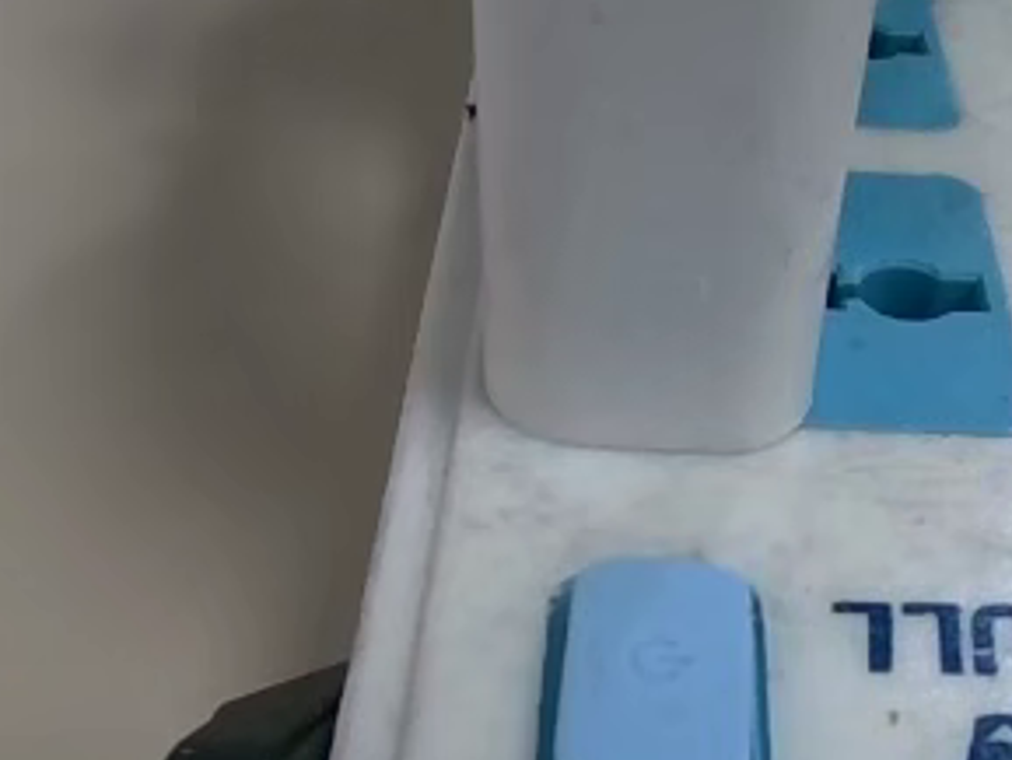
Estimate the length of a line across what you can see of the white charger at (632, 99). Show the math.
Real span ≈ 2.3 cm
Endpoints: (474, 99), (856, 99)
Span in the image = 856 - 474 = 382 px
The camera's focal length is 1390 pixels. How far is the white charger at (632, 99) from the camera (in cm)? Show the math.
Depth = focal length * real span / span in the image = 1390 * 2.3 / 382 = 8.4 cm
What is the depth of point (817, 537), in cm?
8.9
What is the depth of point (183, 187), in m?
0.158
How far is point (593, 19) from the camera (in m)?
0.075
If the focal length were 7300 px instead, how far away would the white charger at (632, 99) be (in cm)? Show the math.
Depth = focal length * real span / span in the image = 7300 * 2.3 / 382 = 44.0 cm
